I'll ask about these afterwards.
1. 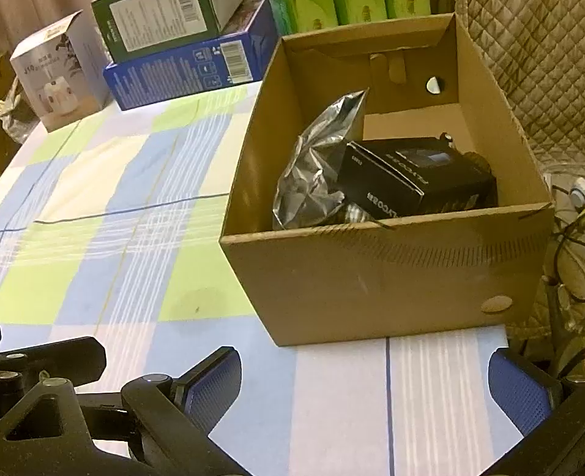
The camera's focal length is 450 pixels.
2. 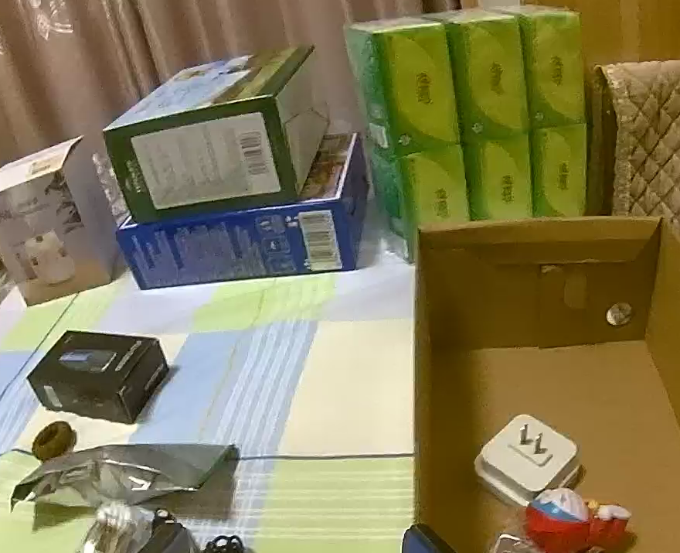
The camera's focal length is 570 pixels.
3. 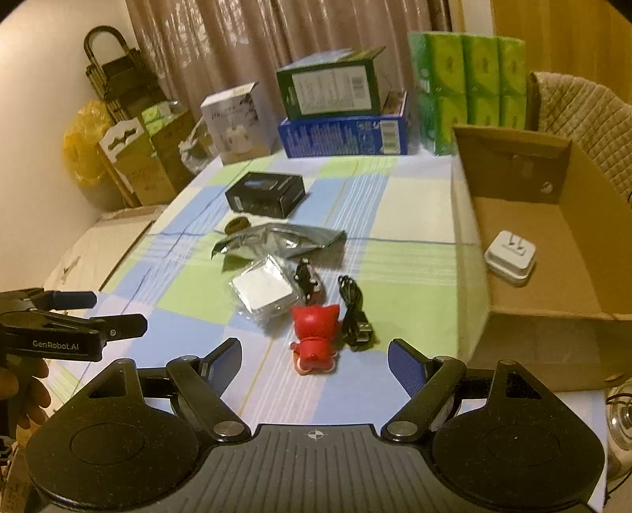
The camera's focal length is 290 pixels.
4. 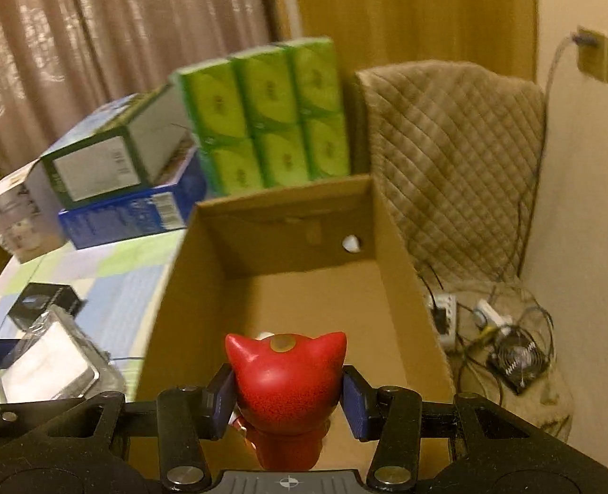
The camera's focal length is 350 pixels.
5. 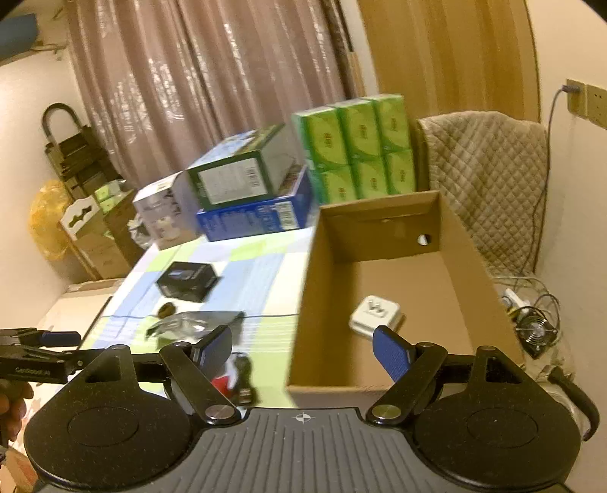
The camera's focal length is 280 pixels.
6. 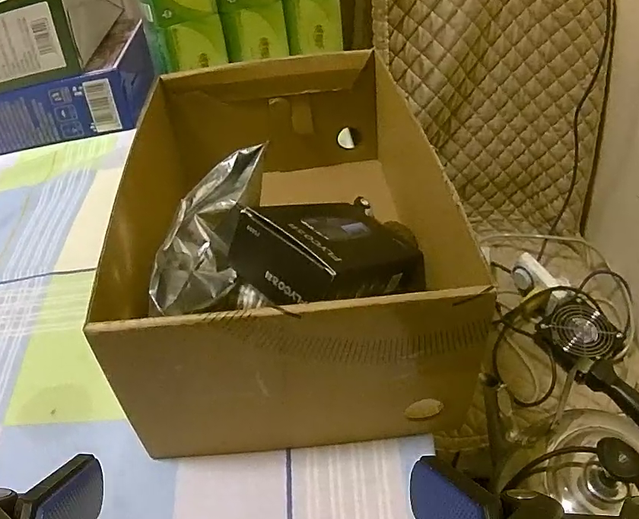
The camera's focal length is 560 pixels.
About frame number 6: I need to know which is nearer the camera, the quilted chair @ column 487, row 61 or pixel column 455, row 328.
Pixel column 455, row 328
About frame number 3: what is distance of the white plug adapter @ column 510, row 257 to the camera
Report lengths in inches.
11.8 in
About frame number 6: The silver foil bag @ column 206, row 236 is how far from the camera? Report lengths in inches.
15.1 in
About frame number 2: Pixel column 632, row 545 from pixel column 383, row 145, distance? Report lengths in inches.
17.3 in
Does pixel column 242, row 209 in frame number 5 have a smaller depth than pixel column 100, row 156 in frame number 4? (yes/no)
No
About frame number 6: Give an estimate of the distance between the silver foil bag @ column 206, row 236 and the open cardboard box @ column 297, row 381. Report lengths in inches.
5.1 in
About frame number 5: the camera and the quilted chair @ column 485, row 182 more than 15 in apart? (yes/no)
Yes
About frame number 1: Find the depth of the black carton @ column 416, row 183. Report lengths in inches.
12.6 in
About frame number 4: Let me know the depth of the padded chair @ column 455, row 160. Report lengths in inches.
26.3 in
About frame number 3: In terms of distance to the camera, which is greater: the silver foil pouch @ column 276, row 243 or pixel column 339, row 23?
Pixel column 339, row 23
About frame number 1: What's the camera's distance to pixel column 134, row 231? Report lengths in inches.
21.4 in
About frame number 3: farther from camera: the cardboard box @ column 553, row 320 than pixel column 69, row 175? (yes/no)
No
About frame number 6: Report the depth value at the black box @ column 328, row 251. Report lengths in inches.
13.8 in
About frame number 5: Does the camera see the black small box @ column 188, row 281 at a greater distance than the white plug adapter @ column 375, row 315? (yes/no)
Yes
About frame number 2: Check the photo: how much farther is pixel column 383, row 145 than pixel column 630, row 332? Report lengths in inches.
4.3 in
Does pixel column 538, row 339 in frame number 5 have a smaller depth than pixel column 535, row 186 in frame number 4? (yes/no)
Yes
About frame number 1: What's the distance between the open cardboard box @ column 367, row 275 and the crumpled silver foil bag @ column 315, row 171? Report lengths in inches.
4.6 in
